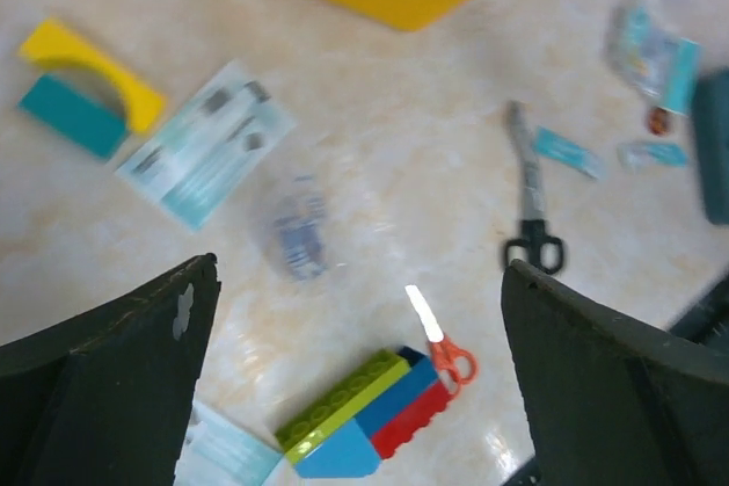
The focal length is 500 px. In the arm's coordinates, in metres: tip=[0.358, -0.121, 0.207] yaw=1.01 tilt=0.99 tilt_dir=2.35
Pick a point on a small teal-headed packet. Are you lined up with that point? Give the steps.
Small teal-headed packet: pixel (553, 146)
Where the gripper would land if it went straight down: (257, 258)
Offset right in the image ≈ 0.248 m
Offset up in the image ≈ 0.093 m
Image right, in the arm's axes = (cos(yaw), sin(yaw)) = (cos(1.01), sin(1.01)) = (0.532, 0.847)
Image up, in the arm's axes = (-sin(yaw), cos(yaw)) = (-0.847, 0.532)
Move = offset right × image right + offset up × image up = 0.248 × (0.532, 0.847) + 0.093 × (-0.847, 0.532) = (0.053, 0.260) m
Target = tip + move = (0.358, -0.121) + (0.053, 0.260) = (0.411, 0.139) m
Length of the move = √(0.053² + 0.260²) = 0.265 m
Lined up (within 0.02 m)? 0.265 ≥ 0.02, so no
